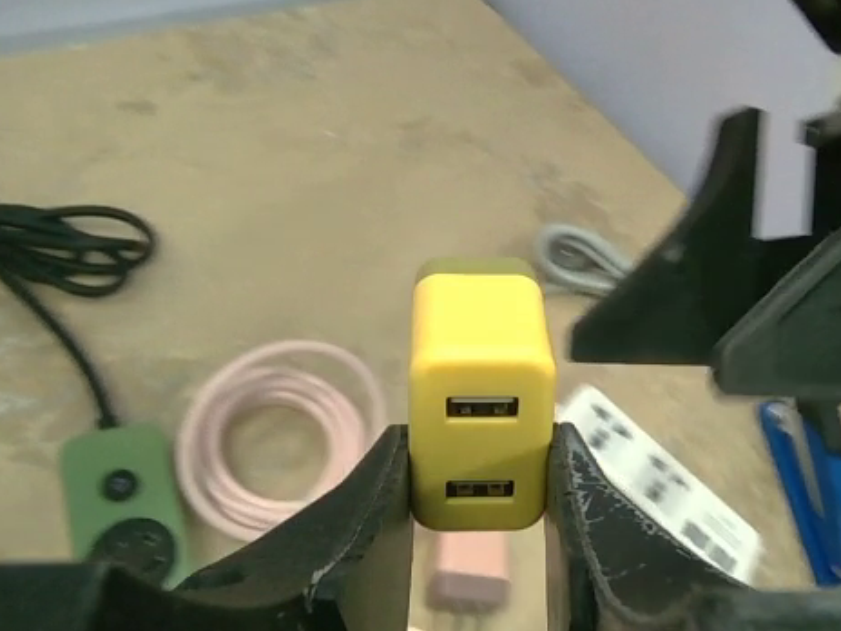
The yellow plug at column 483, row 378 width (centimetres)?
2.5 cm.

What's the biggest dimension of the yellow plug at column 483, row 378 (centimetres)?
5.2 cm.

between the green power strip at column 124, row 504 and the yellow plug at column 483, row 378 which is further from camera
The green power strip.

